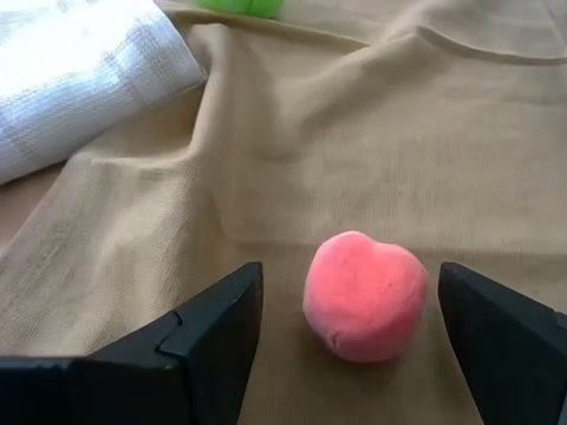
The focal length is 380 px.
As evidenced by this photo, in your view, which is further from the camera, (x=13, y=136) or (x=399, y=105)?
(x=399, y=105)

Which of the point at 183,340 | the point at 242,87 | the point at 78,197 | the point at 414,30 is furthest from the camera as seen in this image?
the point at 414,30

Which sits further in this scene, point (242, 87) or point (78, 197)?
point (242, 87)

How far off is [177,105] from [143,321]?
3.26 inches

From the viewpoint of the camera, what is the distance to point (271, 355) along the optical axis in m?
0.10

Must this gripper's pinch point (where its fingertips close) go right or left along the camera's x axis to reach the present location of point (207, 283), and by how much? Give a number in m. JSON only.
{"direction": "left", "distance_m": 0.042}

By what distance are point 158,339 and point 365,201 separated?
87mm

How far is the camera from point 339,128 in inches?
6.05

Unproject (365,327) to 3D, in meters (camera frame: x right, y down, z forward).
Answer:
(0.018, 0.026, 0.084)

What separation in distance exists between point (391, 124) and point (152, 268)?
0.349ft

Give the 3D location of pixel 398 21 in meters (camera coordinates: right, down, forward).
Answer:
(0.062, -0.103, 0.200)

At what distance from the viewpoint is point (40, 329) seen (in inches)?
4.34

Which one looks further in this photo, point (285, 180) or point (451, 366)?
point (285, 180)

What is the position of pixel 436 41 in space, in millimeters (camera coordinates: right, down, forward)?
(77, -85, 184)

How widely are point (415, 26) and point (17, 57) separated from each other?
0.570 feet

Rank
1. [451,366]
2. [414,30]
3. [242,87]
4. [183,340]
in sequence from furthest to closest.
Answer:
[414,30] > [242,87] > [451,366] > [183,340]

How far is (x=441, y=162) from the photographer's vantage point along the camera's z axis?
0.466 feet

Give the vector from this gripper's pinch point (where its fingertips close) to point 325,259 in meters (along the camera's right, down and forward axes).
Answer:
(-0.011, -0.008, -0.011)

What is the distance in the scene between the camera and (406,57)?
176 mm

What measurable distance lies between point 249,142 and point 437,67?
102mm

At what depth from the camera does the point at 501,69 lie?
0.577ft

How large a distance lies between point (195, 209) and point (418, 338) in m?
0.07

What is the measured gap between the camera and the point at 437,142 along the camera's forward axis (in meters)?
0.15

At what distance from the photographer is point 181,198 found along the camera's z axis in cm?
11.3

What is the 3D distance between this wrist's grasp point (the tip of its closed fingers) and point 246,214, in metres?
0.04

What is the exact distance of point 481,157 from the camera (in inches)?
5.61

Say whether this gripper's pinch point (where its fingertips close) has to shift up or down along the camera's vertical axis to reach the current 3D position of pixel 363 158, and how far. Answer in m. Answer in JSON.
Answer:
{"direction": "up", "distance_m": 0.041}
